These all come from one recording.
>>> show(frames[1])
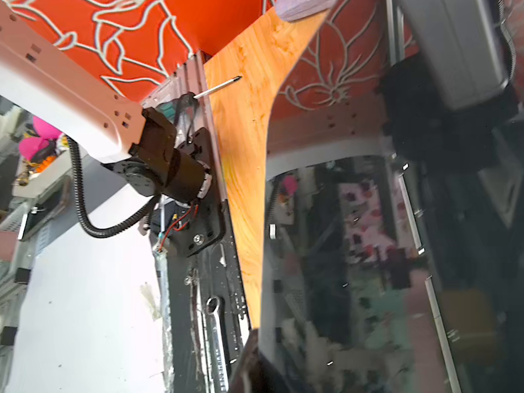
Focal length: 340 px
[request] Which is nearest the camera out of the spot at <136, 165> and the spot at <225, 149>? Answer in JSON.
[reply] {"value": "spot at <136, 165>"}
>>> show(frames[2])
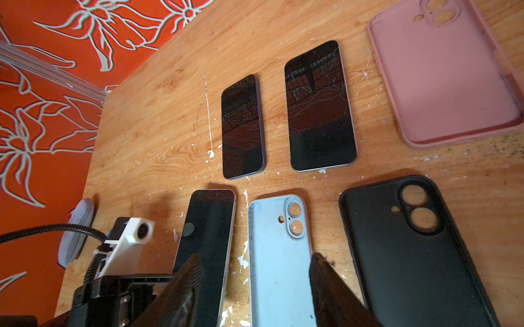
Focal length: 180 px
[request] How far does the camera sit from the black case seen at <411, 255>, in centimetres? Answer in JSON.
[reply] {"value_cm": 14.5}
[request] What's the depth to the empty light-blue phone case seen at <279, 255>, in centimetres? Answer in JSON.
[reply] {"value_cm": 20.3}
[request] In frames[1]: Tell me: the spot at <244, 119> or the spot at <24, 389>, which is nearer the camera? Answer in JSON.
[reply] {"value": "spot at <244, 119>"}
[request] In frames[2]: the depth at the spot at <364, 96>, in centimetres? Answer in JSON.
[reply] {"value_cm": 19.7}
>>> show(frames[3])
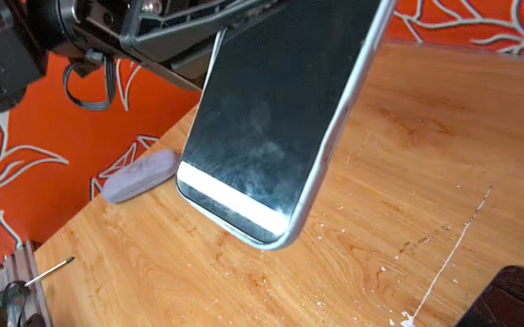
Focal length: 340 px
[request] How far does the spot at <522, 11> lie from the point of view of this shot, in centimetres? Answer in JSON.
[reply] {"value_cm": 52.7}
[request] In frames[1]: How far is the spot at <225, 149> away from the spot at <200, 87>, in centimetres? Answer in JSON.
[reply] {"value_cm": 17.7}
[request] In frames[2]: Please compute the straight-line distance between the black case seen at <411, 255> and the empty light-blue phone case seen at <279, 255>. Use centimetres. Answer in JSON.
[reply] {"value_cm": 11.7}
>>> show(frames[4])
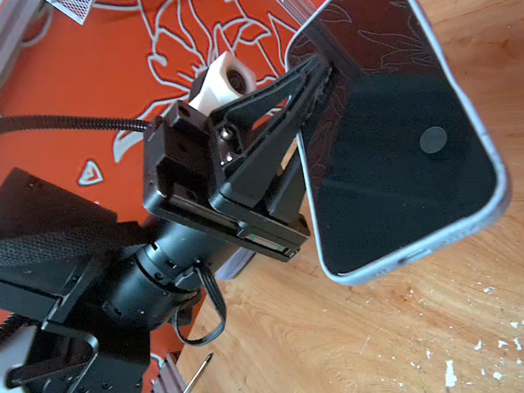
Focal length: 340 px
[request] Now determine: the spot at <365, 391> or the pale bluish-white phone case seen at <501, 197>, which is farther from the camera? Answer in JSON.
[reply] {"value": "spot at <365, 391>"}
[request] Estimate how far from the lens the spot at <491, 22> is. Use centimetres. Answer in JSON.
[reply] {"value_cm": 38.1}
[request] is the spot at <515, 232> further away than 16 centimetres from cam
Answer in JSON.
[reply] {"value": true}
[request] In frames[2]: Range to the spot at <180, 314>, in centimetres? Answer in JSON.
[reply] {"value_cm": 6.9}
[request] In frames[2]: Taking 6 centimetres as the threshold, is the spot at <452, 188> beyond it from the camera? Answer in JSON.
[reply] {"value": true}
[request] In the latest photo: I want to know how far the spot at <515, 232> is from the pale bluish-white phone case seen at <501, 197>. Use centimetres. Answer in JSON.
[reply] {"value_cm": 22.8}
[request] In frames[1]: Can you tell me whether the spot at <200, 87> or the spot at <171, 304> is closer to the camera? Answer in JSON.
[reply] {"value": "spot at <171, 304>"}
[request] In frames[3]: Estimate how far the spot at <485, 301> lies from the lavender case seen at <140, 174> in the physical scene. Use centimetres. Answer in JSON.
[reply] {"value_cm": 51.0}
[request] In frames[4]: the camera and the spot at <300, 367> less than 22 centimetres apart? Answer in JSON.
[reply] {"value": false}
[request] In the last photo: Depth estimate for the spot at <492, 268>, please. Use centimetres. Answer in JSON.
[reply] {"value_cm": 27.1}
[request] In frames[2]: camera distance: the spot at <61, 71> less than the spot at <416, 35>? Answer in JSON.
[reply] {"value": false}
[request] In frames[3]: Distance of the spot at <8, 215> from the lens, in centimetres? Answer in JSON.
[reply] {"value_cm": 62.1}
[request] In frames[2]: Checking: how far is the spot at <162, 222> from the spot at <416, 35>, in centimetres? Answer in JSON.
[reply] {"value_cm": 42.2}
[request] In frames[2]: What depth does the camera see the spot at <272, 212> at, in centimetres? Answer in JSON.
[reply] {"value_cm": 22.0}
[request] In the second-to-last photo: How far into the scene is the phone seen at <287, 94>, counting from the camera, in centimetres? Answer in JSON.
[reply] {"value_cm": 15.7}
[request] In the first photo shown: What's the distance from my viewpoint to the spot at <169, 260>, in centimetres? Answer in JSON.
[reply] {"value_cm": 51.1}
